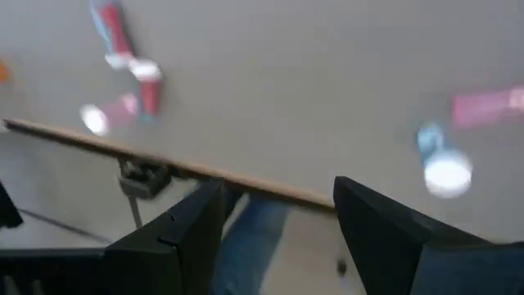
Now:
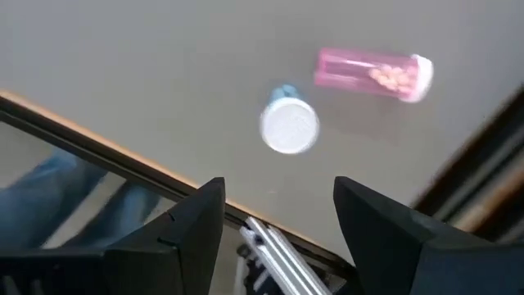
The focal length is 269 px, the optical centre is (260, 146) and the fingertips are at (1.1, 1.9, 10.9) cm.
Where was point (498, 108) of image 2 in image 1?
out of view
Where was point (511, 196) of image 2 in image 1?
out of view
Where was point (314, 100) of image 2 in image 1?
[458, 137]
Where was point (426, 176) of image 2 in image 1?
out of view
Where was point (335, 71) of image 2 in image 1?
[473, 111]
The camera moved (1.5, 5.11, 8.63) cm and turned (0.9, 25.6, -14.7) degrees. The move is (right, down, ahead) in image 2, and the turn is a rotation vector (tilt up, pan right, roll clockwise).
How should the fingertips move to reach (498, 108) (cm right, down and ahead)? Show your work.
In image 1: out of view, so can't triangulate
Estimated depth ≈ 16.6 cm
Right of the camera ≈ 15.0 cm
Down from the camera ≈ -2.4 cm
From the fingertips = (right, down, depth) - fingertips = (15.0, -2.4, 16.6) - (1.1, 1.9, 10.9) = (13.9, -4.3, 5.7) cm
Would closing now pinch that exact spot? no
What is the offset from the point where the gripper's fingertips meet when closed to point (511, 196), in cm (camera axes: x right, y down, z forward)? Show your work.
In image 1: out of view, so can't triangulate
Estimated depth ≈ 17.9 cm
Right of the camera ≈ 17.0 cm
Down from the camera ≈ 3.4 cm
From the fingertips = (right, down, depth) - fingertips = (17.0, 3.4, 17.9) - (1.1, 1.9, 10.9) = (15.9, 1.5, 7.0) cm
Would closing now pinch that exact spot? no
